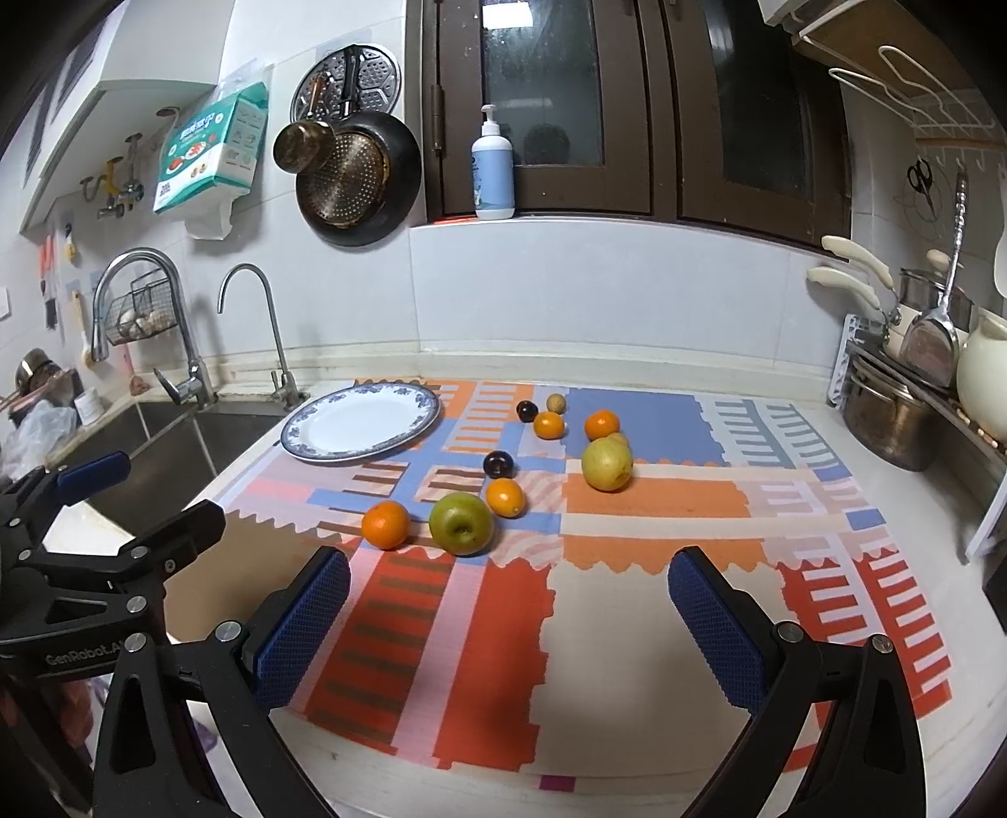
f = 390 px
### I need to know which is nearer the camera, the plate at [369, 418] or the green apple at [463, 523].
The green apple.

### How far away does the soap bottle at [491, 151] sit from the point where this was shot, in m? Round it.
0.45 metres.

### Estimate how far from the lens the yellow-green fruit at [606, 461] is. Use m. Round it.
0.34 metres.

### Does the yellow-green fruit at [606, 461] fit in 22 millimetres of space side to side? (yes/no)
No.

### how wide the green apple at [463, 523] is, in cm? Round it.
5 centimetres.

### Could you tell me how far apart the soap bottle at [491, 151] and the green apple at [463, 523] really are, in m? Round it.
0.50 metres.

